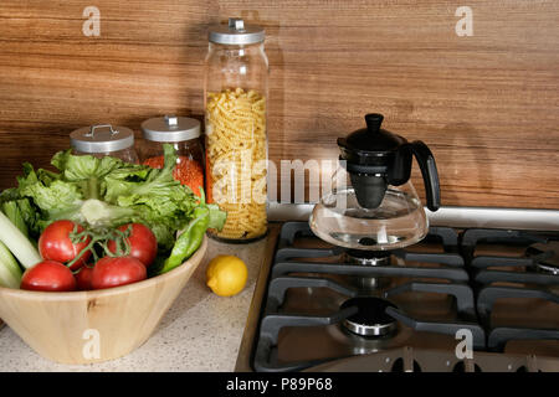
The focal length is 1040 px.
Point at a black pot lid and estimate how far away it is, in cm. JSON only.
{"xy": [370, 143], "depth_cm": 148.1}
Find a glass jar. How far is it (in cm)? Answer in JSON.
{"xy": [236, 128], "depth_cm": 162.4}
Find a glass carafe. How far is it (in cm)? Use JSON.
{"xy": [377, 192], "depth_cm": 152.9}
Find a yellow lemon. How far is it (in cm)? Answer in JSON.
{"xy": [226, 276], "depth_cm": 148.9}
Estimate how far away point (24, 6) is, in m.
1.69
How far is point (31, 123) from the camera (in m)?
1.76
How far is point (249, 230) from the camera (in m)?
1.68
